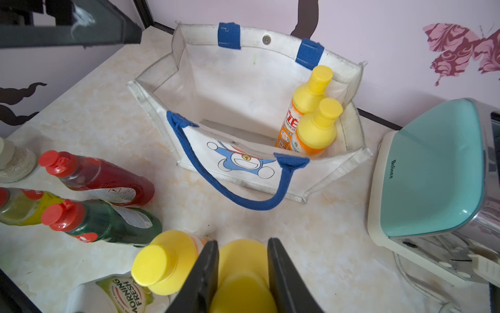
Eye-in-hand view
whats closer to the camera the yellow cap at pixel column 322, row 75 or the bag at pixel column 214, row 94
The yellow cap
